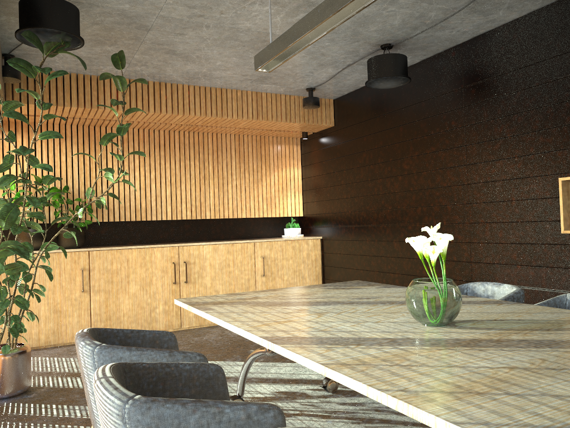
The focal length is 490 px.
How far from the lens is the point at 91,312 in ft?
22.0

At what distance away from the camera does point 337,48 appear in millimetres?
5680

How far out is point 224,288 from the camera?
7.58 metres

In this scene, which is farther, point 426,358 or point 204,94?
point 204,94

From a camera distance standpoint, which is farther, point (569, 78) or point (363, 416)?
point (569, 78)

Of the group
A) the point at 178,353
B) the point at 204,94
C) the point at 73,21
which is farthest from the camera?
the point at 204,94

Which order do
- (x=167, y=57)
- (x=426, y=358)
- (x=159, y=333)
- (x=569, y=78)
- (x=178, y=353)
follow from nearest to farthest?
(x=426, y=358)
(x=178, y=353)
(x=159, y=333)
(x=569, y=78)
(x=167, y=57)

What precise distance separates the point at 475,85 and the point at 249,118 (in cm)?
321

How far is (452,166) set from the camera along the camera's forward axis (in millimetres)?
5779

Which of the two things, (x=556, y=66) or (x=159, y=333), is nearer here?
(x=159, y=333)

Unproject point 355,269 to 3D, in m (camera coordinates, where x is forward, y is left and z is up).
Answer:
(7.56, -1.09, -0.85)

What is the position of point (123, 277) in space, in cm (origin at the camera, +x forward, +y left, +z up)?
(691, 226, -88)

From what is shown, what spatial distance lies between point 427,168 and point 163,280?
13.1 ft

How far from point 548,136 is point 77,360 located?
18.4 feet

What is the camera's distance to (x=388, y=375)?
1.81 m

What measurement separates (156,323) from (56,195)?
2.26 meters

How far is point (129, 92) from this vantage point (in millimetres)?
6585

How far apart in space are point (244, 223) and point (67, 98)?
357 cm

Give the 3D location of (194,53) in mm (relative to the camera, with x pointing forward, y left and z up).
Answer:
(5674, 1040, 1840)

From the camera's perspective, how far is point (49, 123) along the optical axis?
23.1 ft

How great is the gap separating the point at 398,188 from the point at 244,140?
304 centimetres

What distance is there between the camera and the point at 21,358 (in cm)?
458

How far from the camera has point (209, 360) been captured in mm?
5569
